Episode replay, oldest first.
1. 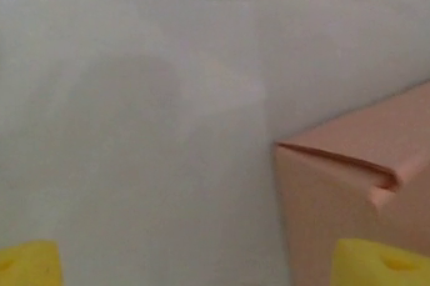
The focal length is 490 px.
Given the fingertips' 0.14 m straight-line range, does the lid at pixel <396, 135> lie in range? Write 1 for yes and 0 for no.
1

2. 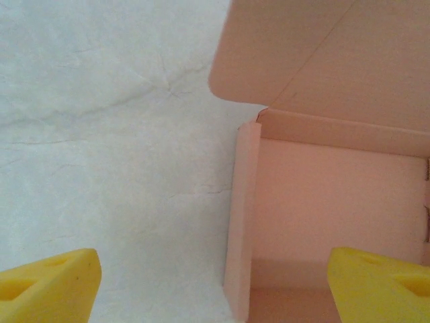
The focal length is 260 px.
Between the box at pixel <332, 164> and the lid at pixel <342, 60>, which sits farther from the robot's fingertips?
The box

